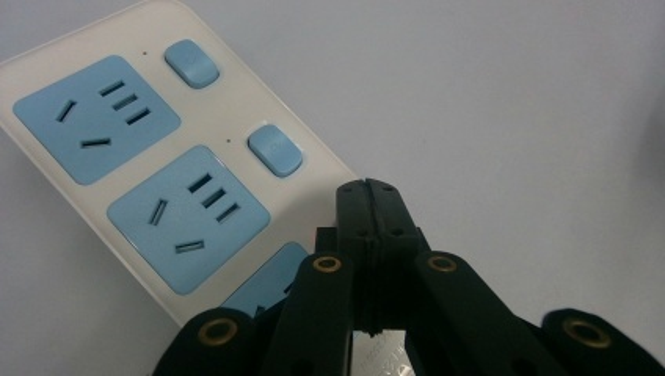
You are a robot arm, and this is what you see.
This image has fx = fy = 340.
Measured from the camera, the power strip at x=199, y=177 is 10.4 centimeters away.
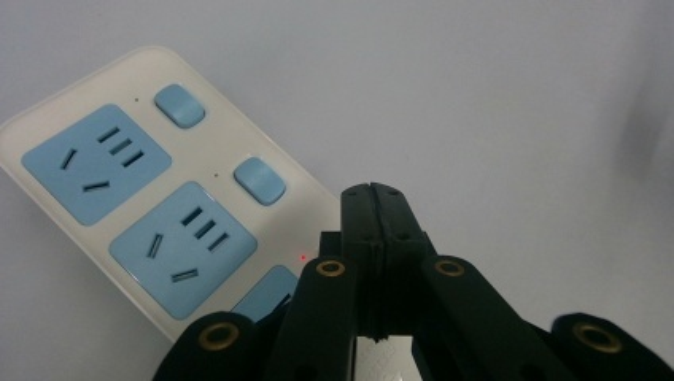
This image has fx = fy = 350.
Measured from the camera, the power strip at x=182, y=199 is 11.7 centimeters away.
